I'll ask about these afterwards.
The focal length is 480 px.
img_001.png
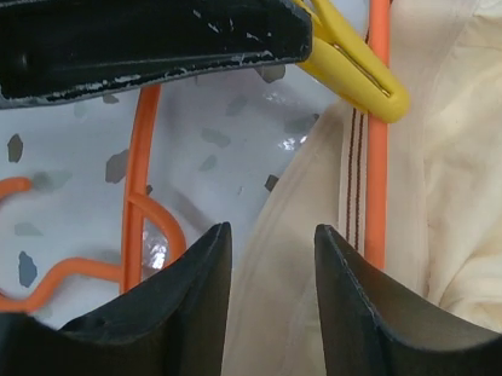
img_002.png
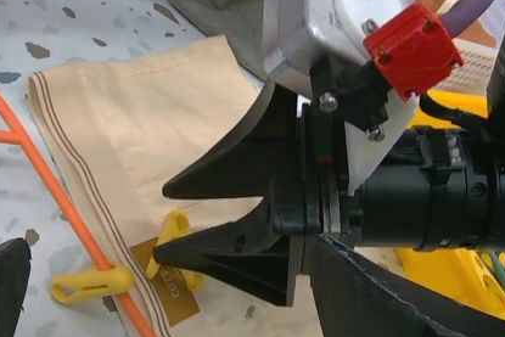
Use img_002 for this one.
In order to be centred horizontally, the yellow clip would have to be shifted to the right.
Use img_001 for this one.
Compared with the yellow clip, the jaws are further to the left in the image.
